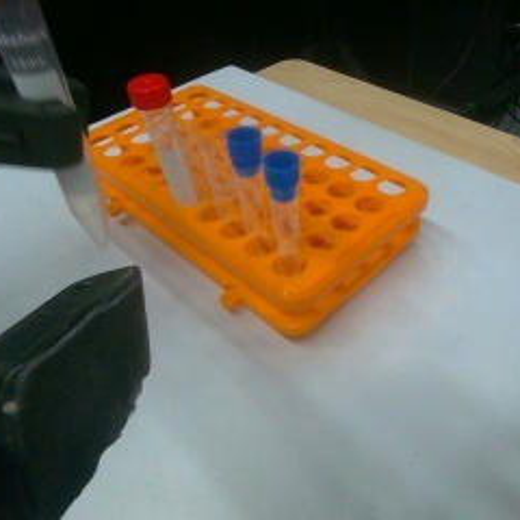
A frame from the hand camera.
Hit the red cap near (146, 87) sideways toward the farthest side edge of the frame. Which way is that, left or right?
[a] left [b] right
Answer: [b]
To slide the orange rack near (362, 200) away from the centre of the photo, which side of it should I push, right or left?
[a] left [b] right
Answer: [a]
